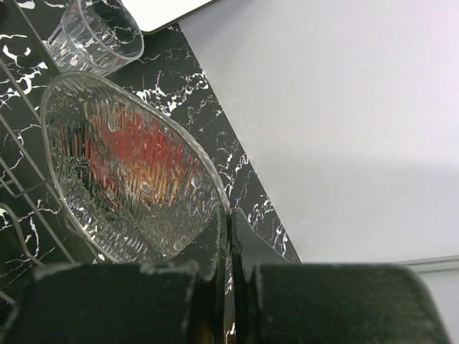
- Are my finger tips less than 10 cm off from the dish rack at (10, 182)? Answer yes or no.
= No.
